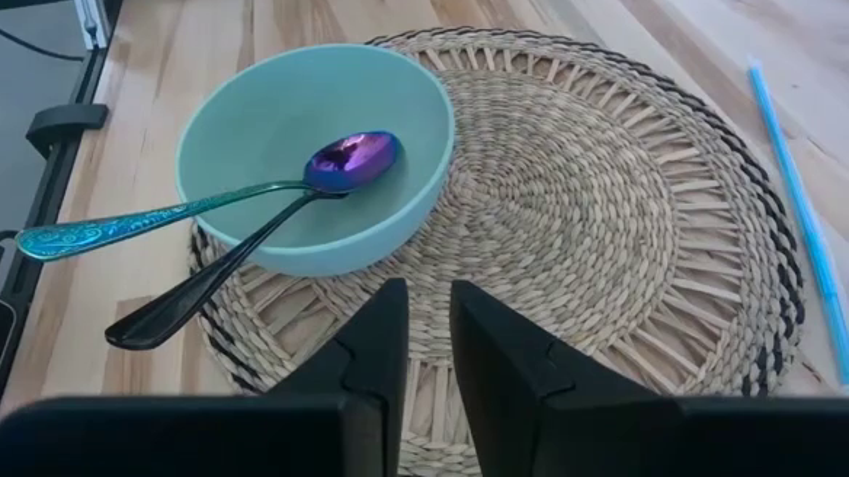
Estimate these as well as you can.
(1) Assuming the black utensil at <195, 295> stays put, should the iridescent spoon at <348, 157> be carried down or up in the picture to reach it?
Solution: down
(2) Does the black utensil at <195, 295> have to shift right or left so it's in the horizontal middle of the photo?
Solution: right
(3) Someone wants to drag the black utensil at <195, 295> to the iridescent spoon at <348, 157>. Do they drag it right or left in the picture?
Solution: right
(4) The iridescent spoon at <348, 157> is staying where it is; to get the black utensil at <195, 295> there, must it go farther from the camera or closer to it?
Solution: farther
